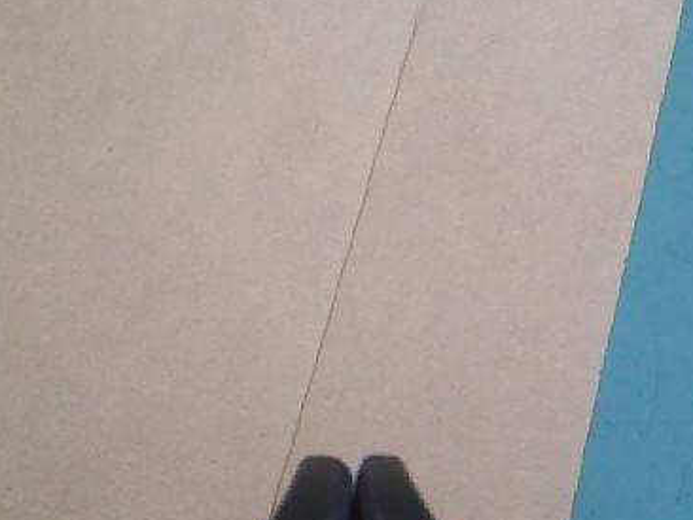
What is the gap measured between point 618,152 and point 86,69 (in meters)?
0.209

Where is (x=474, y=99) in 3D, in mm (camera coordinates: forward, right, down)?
(361, 49, -62)

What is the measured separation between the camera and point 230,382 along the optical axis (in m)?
0.332

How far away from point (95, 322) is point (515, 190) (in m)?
0.162

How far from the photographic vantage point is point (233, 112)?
0.364 metres

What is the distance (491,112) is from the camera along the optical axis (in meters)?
0.359

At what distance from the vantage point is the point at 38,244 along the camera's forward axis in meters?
0.351

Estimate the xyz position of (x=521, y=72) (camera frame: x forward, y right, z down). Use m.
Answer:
(0.364, 0.068, -0.072)

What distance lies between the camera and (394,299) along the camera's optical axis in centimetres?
33.9

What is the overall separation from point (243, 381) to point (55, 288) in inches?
3.11

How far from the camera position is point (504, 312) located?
13.22 inches

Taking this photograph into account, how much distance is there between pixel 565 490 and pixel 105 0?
0.851 feet

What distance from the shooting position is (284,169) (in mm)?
356

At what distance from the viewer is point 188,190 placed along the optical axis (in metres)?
0.355

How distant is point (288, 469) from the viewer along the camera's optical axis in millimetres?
322

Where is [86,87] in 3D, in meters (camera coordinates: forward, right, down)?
(0.370, -0.102, -0.068)

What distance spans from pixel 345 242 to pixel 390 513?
24.8 centimetres
